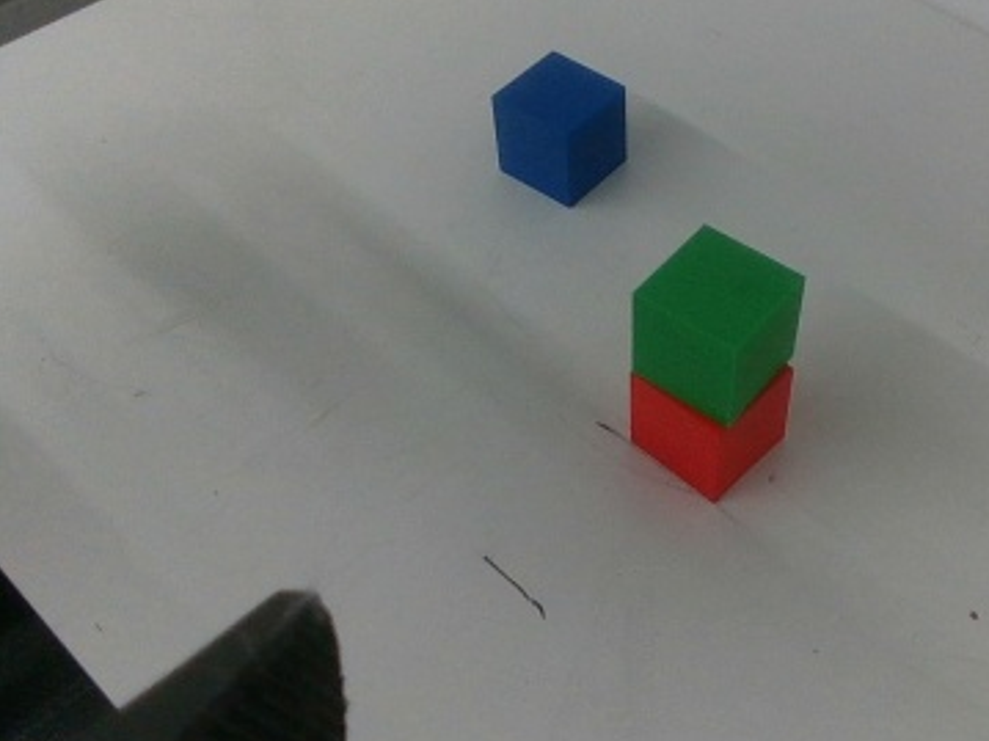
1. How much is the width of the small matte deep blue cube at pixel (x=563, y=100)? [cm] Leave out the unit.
8
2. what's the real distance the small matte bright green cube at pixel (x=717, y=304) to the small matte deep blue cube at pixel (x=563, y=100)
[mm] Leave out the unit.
202
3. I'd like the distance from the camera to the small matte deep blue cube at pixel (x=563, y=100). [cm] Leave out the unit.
64
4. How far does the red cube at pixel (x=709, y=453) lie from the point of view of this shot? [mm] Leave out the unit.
524
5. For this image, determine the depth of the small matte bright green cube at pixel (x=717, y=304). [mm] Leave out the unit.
483
